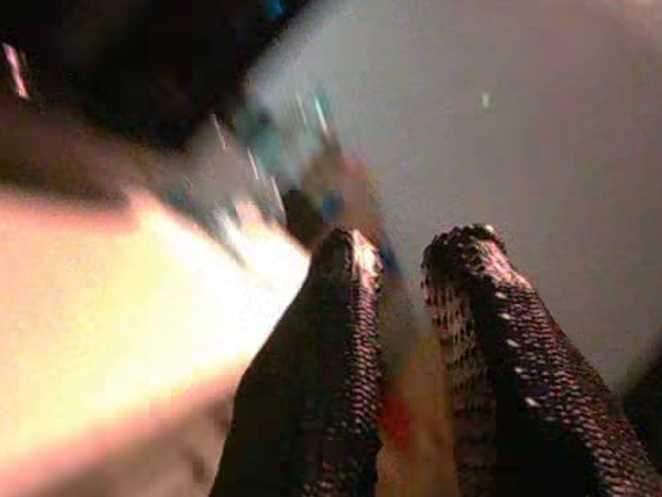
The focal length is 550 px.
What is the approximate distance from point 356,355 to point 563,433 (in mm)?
24

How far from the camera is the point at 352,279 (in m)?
0.077

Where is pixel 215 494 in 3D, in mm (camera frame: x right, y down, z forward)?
(-13, 27, 62)

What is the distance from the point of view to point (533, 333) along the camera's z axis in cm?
6.5

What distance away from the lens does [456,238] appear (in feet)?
0.295

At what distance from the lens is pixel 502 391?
0.204ft

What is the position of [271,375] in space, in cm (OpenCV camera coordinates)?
(-0.7, 1.5, 6.6)

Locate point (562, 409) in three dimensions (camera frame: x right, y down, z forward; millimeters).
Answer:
(25, 17, 57)

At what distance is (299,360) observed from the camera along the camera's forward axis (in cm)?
6.5

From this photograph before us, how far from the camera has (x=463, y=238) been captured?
8.9 cm

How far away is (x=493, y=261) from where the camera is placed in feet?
0.263

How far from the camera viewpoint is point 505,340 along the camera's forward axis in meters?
0.065

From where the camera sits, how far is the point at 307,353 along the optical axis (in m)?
0.065
